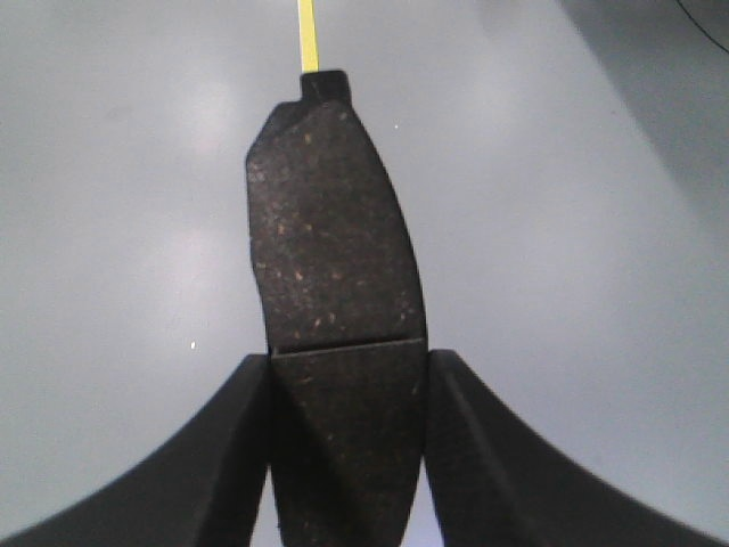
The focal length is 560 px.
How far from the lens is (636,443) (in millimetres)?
1079

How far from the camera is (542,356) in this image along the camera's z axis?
3.930 feet

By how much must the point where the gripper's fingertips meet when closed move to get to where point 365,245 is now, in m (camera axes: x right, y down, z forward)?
(0.003, -0.030, 0.000)

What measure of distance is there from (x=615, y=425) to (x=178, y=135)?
52.91 inches

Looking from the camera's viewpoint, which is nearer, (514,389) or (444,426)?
(444,426)

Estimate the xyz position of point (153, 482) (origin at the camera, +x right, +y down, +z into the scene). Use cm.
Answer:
(-2.4, 2.9, 7.0)

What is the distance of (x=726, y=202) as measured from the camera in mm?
1508

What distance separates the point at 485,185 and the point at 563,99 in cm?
50.1

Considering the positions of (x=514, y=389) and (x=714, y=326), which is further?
(x=714, y=326)

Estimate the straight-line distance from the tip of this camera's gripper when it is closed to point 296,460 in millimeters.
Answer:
20

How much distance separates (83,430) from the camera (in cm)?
108.1

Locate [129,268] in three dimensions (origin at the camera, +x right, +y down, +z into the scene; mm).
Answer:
(-525, 50, 1335)

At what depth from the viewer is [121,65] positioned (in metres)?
1.89

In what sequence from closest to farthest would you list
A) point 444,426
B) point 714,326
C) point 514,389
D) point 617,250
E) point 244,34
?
point 444,426
point 514,389
point 714,326
point 617,250
point 244,34

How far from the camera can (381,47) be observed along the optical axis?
1984 millimetres

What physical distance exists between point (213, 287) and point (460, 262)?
590 mm

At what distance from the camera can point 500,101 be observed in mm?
1782

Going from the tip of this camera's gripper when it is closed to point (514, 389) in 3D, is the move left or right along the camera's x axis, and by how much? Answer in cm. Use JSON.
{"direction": "right", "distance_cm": 33.3}

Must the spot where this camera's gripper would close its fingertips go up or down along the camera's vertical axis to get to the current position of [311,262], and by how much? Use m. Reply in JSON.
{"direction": "up", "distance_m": 0.027}

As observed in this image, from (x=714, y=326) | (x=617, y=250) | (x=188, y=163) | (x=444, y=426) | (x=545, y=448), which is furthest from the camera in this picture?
(x=188, y=163)

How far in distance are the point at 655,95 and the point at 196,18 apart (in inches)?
63.55

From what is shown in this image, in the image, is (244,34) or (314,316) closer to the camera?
(314,316)

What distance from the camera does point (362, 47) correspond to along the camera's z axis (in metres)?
1.98

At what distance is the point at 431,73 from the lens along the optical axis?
74.23 inches

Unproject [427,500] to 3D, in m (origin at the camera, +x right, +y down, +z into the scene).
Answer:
(0.139, 0.458, 1.018)

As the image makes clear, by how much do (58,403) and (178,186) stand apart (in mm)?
629

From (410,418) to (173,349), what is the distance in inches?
45.58
